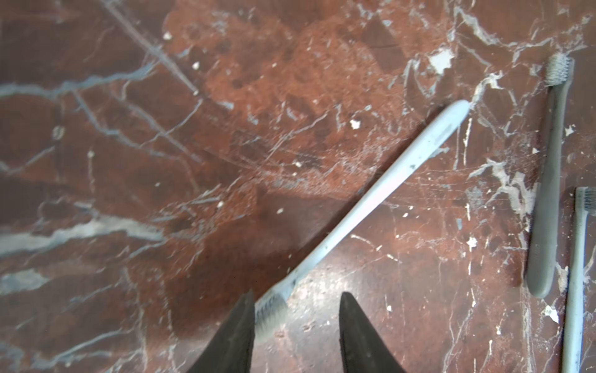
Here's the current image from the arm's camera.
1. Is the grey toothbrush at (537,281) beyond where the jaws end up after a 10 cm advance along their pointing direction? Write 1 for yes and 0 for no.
0
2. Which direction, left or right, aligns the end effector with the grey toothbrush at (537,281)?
Right, that's it.
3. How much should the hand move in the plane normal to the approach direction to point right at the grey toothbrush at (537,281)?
It's 19.6 cm right and 5.4 cm down.
